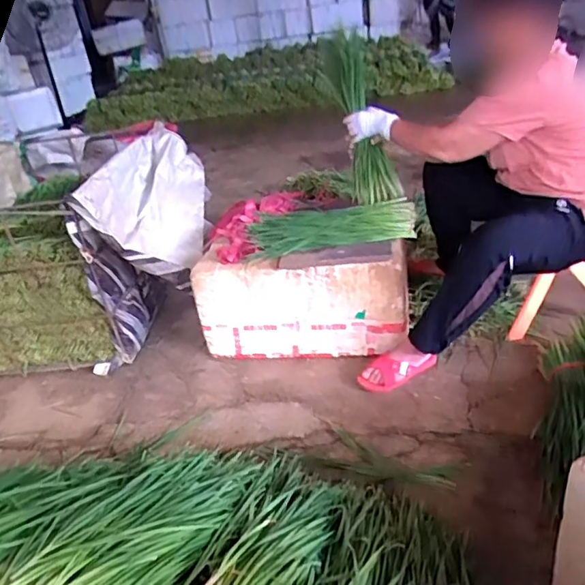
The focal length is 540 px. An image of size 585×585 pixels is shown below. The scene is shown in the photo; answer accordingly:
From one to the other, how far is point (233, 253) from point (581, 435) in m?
0.918

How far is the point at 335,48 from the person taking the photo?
134.8cm

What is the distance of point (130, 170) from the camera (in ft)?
5.178

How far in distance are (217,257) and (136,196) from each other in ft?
1.070

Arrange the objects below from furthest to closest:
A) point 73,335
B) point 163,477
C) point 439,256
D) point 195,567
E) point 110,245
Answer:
point 439,256 > point 73,335 > point 110,245 > point 163,477 > point 195,567

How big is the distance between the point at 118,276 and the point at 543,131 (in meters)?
1.125

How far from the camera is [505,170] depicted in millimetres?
1277

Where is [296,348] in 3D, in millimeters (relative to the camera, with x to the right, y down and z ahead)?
(11, 160, 1554)

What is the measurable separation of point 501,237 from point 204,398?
86.4 cm

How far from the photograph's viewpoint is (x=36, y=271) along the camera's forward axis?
1.455 m

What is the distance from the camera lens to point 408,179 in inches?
105.85

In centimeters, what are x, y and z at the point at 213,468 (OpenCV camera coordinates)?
(-14.9, 33.0, 101.4)

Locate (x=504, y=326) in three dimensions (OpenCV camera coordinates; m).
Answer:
(0.604, 0.098, 1.535)

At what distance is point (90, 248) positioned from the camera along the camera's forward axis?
1.397 m

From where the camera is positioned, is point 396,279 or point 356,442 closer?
point 356,442

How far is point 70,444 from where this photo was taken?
4.469 feet

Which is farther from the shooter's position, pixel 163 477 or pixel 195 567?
pixel 163 477

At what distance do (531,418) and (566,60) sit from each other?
2.531 feet

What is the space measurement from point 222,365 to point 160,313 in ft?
1.332

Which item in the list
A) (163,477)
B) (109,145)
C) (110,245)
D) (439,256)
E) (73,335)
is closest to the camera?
(163,477)

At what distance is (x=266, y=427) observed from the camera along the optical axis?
1.328m

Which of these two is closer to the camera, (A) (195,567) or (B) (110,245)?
(A) (195,567)

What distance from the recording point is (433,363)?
141.7 cm
